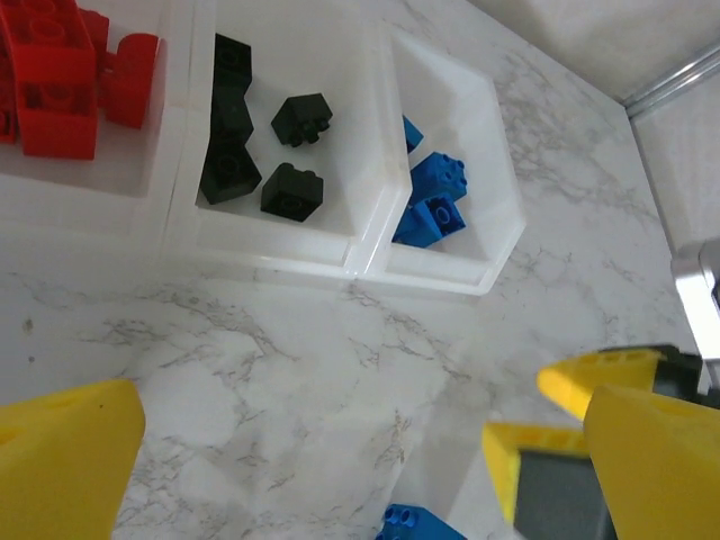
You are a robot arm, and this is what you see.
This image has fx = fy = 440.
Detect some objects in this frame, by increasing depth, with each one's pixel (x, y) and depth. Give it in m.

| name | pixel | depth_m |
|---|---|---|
| red toy brick | [48, 41] | 0.197 |
| white plastic tray | [120, 198] | 0.205 |
| red toy brick | [55, 120] | 0.207 |
| red toy brick | [97, 25] | 0.244 |
| red toy brick | [126, 82] | 0.245 |
| black toy brick | [230, 172] | 0.268 |
| black toy brick | [231, 118] | 0.272 |
| black toy brick | [291, 194] | 0.277 |
| black toy brick | [232, 64] | 0.300 |
| black toy brick | [300, 119] | 0.305 |
| white plastic tray | [305, 46] | 0.309 |
| blue toy brick | [423, 224] | 0.327 |
| blue toy brick | [438, 173] | 0.356 |
| blue toy brick | [413, 136] | 0.363 |
| white plastic tray | [456, 107] | 0.382 |

